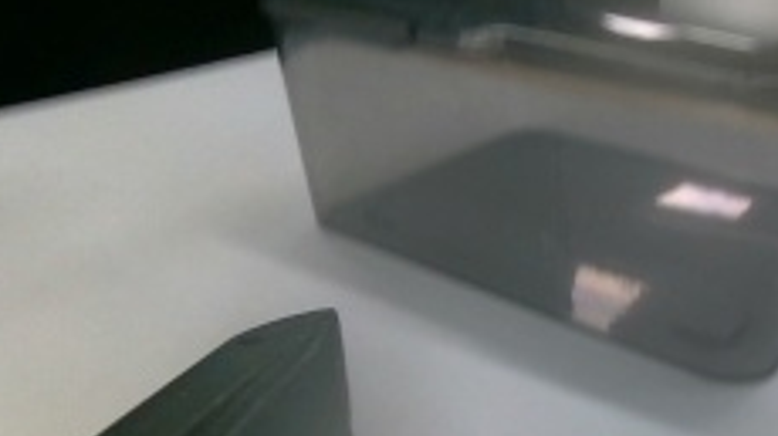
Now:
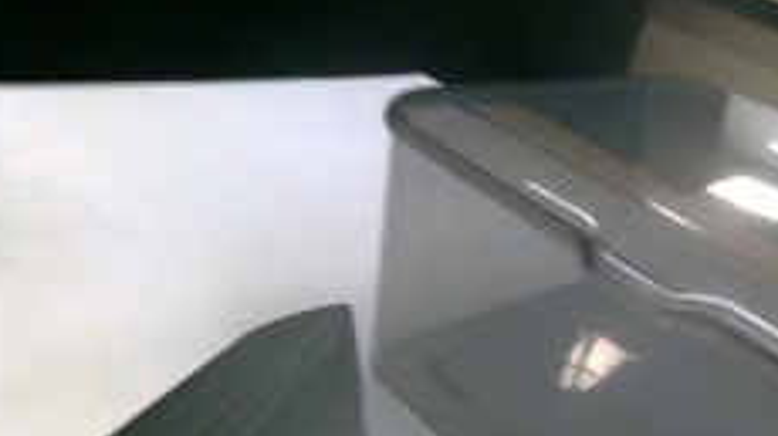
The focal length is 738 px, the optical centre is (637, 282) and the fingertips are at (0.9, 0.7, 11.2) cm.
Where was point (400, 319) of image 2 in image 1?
[326, 173]
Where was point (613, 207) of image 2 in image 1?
[436, 1]
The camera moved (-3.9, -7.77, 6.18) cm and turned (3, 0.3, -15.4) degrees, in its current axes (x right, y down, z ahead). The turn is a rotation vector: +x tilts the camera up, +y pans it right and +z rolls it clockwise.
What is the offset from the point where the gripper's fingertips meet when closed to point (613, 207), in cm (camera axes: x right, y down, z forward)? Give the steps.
In image 1: (436, 1)
Lens distortion: small
Corrected for the turn = (436, 1) rotated by (-3, -0.3, 15.4) degrees = (511, 1)
Shift in y = 1 - 207 = -206 px
Pixels from centre = 1 - 282 = -281 px
Depth = (focal length * move down - pixels from centre * move ahead) / shift = (738 * (-7.77) - (-281) * 6.18) / (-206) = (-5734.26 - (-1736.58)) / (-206) = -3997.68 / (-206) = 19.4 cm
Right of the camera = (x - centre x) * depth / focal length = (613 - 637) * 19.4 / 738 = -0.6 cm
Down from the camera = (y - centre y) * depth / focal length = (207 - 282) * 19.4 / 738 = -2.0 cm
Offset = (right, down, depth) - fingertips = (-0.6, -2.0, 19.4) - (0.9, 0.7, 11.2) = (-1.5, -2.7, 8.2) cm
Between the fingers? no
